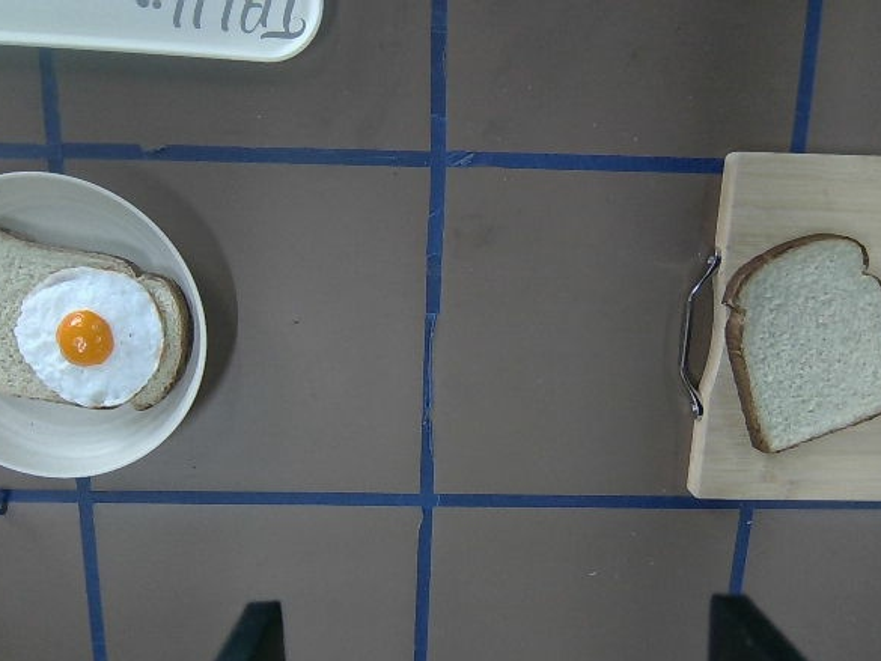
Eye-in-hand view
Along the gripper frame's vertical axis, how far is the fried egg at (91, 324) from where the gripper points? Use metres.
Shift 0.055 m up.

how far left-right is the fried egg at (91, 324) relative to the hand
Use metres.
That's 0.235 m to the left.

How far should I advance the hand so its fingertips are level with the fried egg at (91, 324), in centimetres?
That'd be 29.1 cm.

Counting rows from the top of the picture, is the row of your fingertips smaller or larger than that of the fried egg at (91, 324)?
The row number is larger for the fingertips.

